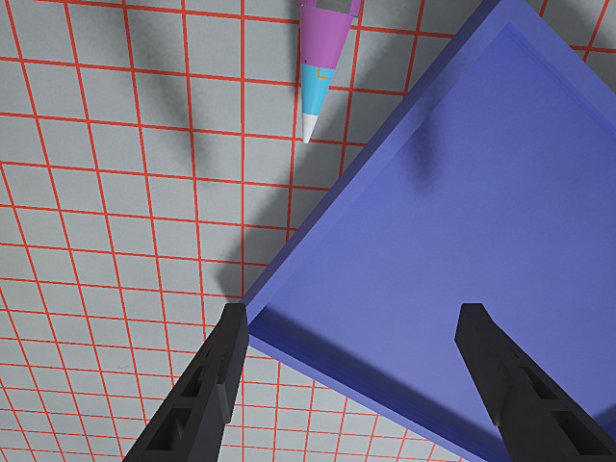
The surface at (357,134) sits 12 centimetres from the camera.
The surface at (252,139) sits 12 centimetres from the camera.
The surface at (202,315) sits 16 centimetres from the camera.
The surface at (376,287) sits 14 centimetres from the camera.
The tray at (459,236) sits 13 centimetres from the camera.
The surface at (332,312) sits 15 centimetres from the camera.
